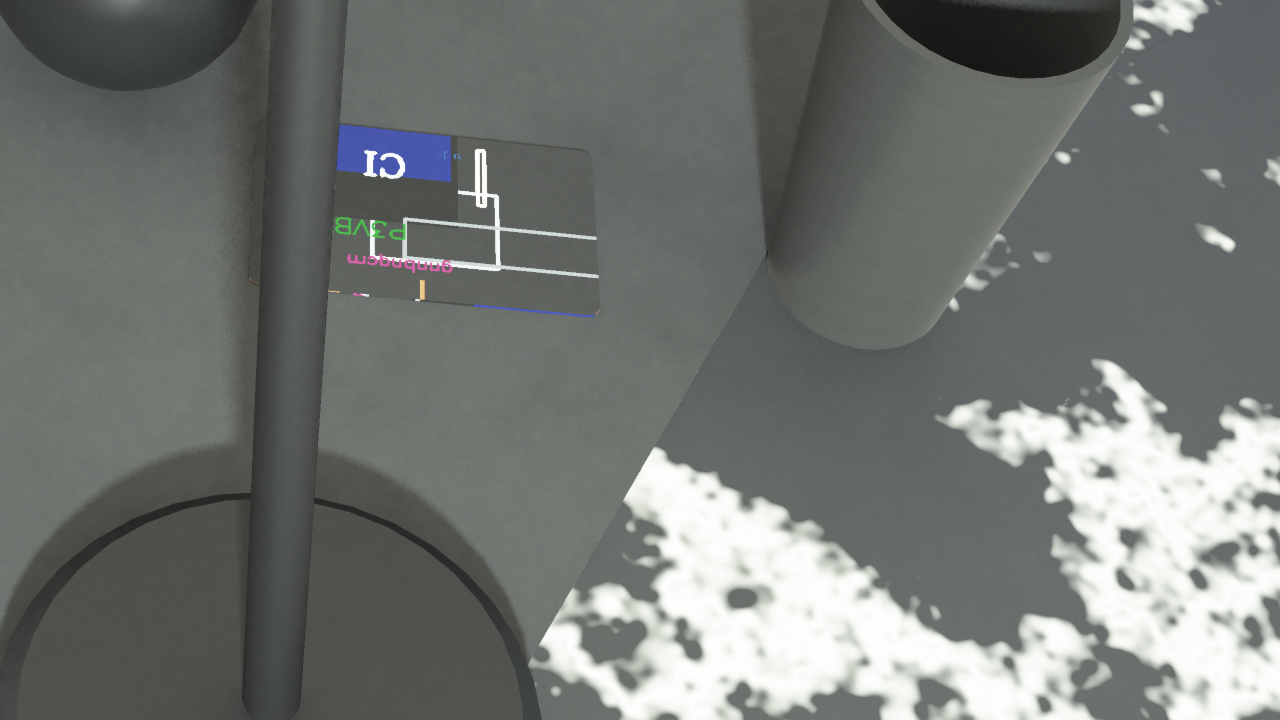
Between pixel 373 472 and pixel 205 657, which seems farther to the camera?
pixel 373 472

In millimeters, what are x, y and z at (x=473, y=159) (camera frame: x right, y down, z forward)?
(-42, -51, 649)

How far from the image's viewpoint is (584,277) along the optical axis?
63.4 cm

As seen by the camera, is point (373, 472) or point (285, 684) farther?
point (373, 472)

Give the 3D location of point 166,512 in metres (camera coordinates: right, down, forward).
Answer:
(-0.101, 0.033, 0.548)

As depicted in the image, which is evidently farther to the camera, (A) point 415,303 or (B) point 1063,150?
(B) point 1063,150

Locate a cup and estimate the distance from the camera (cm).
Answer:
(924, 150), 57.3 cm

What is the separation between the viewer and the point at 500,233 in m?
0.636

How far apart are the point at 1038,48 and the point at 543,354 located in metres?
0.139

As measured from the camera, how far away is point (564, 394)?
0.611m

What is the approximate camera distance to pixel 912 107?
0.564 m

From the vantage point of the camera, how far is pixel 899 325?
63.3 centimetres

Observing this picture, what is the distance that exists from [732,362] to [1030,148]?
0.319 ft

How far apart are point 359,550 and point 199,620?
0.127ft

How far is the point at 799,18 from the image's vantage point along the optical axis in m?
0.708

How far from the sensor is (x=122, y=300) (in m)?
0.600

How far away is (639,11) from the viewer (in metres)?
0.696

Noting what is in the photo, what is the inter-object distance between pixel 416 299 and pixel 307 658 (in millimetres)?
116
